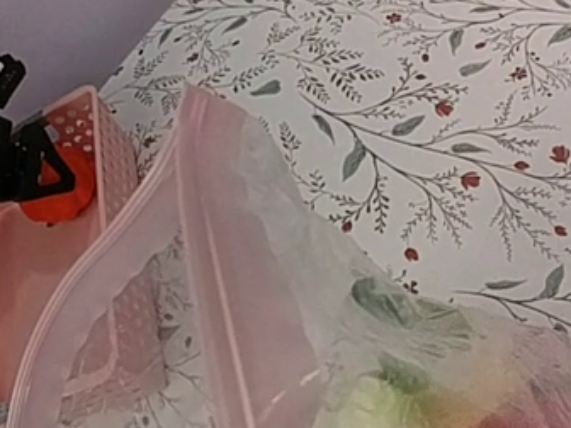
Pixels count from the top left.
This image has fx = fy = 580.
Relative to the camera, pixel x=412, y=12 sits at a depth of 0.535 m.
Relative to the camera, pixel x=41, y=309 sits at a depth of 0.506 m.
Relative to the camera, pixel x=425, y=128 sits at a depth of 0.464 m.
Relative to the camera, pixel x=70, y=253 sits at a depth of 0.527 m.
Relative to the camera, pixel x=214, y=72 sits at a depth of 0.589 m.
